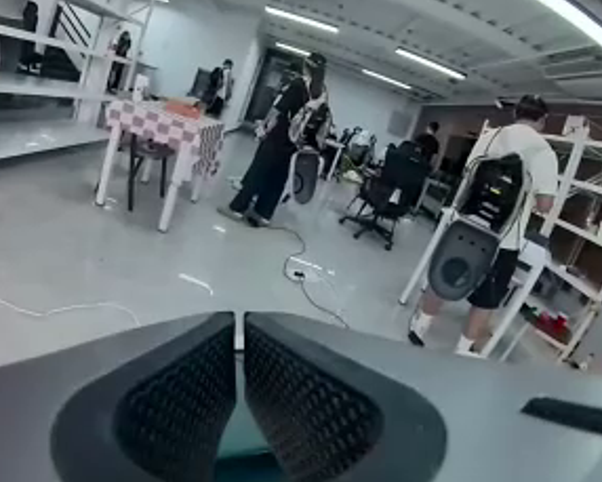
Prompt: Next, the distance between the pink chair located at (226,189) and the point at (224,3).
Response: This image doesn't seem to have a pink chair in it.

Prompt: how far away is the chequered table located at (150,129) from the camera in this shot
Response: Around 1.72m.

